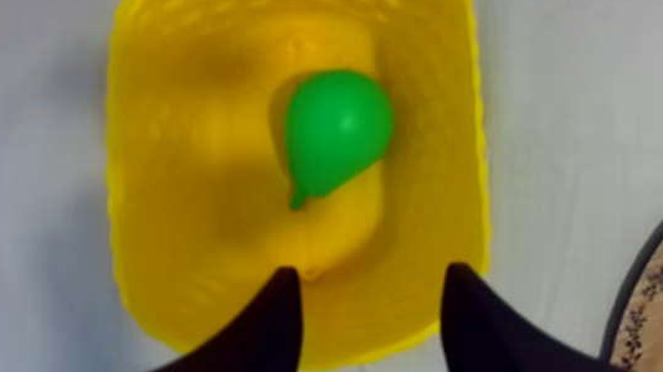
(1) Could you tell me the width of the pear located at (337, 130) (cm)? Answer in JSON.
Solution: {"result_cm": 6.5}
